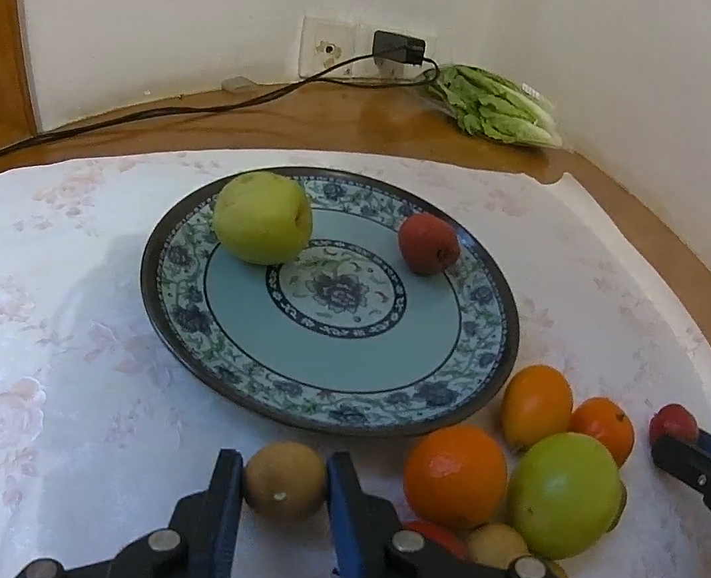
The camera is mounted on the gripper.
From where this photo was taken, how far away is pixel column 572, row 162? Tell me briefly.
Approximately 55.3 cm.

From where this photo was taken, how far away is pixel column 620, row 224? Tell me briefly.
Approximately 42.7 cm.

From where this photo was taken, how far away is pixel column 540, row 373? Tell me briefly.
Approximately 15.3 cm.

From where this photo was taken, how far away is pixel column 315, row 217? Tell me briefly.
Approximately 22.9 cm.

